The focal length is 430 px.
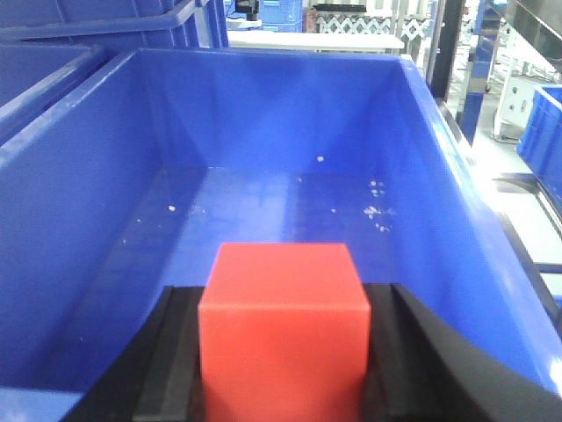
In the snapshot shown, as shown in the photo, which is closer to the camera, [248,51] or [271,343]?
[271,343]

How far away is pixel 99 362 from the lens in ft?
1.21

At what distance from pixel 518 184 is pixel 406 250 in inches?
25.79

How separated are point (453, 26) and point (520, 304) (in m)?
0.73

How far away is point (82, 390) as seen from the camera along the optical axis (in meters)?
0.35

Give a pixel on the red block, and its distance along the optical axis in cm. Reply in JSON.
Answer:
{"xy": [284, 330], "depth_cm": 8.2}

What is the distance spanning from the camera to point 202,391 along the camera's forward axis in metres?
0.08

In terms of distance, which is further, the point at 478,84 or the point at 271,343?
the point at 478,84

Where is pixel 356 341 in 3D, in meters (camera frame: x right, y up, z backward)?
(0.014, -0.028, -0.084)

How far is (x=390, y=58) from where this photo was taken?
531 mm

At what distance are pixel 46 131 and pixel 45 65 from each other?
255mm

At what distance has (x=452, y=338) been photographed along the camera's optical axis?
0.262 feet

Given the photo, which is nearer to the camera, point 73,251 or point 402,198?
point 73,251

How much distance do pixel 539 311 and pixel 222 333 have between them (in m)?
0.19

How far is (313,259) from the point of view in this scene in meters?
0.10

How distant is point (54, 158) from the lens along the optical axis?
1.219 ft

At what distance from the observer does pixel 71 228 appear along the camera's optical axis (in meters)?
0.40

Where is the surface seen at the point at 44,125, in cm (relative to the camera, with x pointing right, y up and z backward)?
(-19.6, 5.9, -36.6)
